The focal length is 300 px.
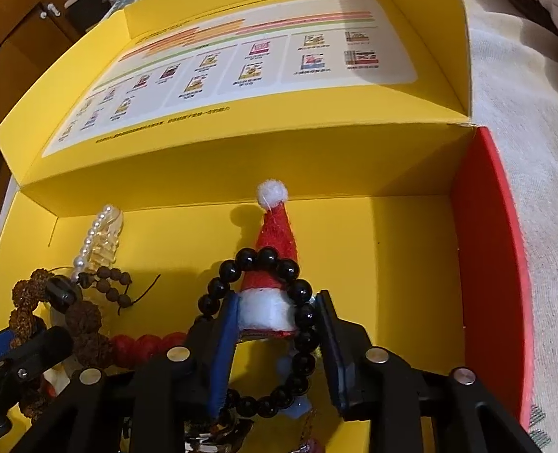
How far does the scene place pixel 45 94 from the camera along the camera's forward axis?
0.648 feet

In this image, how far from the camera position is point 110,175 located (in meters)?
0.159

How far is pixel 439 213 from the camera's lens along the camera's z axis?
5.38 inches

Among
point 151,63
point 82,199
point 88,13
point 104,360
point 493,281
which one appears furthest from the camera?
point 88,13

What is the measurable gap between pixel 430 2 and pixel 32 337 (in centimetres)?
25.7

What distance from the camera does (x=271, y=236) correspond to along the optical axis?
129 mm

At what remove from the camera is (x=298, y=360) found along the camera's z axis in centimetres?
10.7

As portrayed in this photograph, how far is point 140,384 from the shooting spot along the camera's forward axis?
6.0 centimetres

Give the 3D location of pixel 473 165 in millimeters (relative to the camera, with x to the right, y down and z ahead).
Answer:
(82, -26, 106)

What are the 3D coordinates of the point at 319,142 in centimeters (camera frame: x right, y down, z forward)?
(1.7, -3.6, 12.3)

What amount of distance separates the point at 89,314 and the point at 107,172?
0.085 metres

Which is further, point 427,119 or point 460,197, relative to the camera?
point 460,197

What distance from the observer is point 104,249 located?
164 millimetres

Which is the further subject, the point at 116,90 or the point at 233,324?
the point at 116,90

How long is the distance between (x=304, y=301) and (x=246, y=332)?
0.085 feet

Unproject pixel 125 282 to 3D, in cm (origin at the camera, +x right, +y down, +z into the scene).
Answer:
(-9.3, 3.4, 16.3)

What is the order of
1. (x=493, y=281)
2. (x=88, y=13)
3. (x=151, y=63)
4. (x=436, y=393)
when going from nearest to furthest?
1. (x=436, y=393)
2. (x=493, y=281)
3. (x=151, y=63)
4. (x=88, y=13)

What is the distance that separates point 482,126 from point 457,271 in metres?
0.068

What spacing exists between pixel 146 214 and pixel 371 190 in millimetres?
144

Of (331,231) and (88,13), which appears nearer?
(331,231)

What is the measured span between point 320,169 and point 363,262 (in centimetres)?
4.8

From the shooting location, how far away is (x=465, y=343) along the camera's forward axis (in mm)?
107

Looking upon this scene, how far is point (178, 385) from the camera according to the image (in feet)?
0.213
